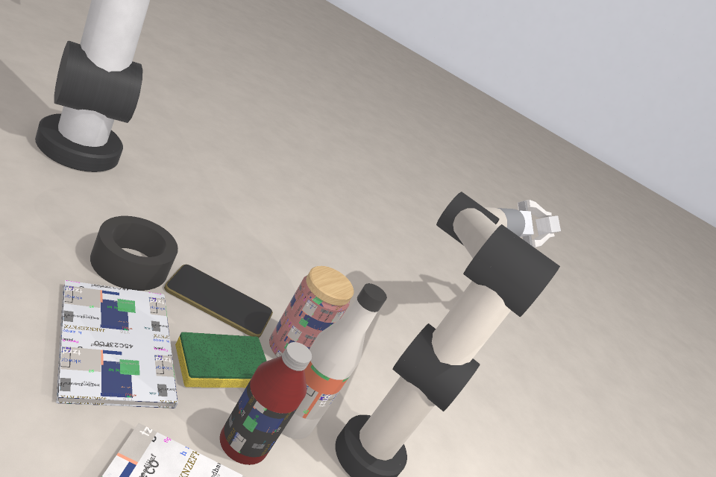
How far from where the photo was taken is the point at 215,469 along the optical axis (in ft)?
2.151

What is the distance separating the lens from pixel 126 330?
0.756 meters

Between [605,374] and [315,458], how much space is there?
847 millimetres

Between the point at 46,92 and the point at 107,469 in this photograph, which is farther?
the point at 46,92

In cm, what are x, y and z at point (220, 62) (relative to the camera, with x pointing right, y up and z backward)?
(-40.9, 52.1, -176.6)

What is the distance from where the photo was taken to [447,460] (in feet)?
2.840

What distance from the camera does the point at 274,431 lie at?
26.48 inches

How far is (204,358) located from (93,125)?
474 millimetres

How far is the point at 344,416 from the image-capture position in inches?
32.90

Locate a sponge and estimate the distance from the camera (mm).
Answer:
[218, 359], 772 mm

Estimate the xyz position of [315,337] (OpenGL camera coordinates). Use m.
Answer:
(-0.060, -0.138, -0.834)

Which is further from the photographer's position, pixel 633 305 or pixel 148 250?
pixel 633 305

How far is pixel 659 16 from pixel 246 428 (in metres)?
3.523

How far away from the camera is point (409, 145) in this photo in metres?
2.013

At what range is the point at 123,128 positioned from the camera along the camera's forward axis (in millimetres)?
1182

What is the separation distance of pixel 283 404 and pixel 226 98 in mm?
1108

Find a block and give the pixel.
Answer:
(548, 225)

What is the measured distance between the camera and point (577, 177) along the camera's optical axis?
2955 millimetres

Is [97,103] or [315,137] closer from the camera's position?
[97,103]
